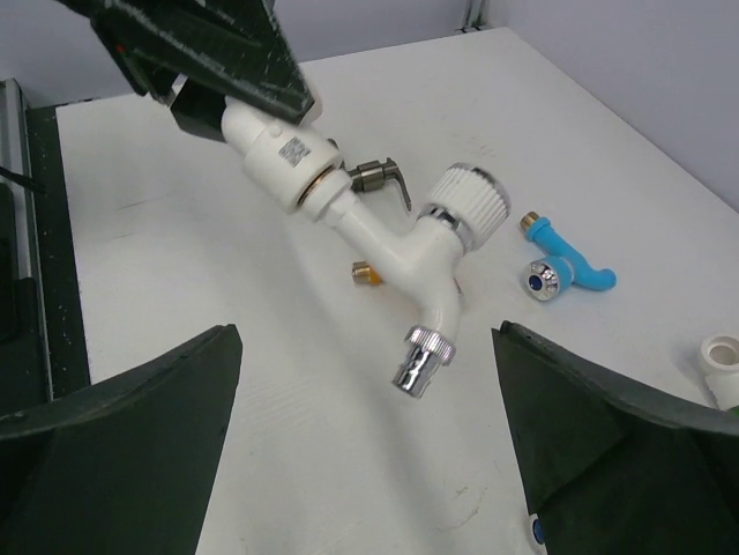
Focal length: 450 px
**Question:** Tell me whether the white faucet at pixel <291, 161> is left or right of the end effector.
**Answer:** Left

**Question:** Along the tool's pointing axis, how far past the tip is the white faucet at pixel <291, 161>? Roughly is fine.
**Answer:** Roughly 8 centimeters

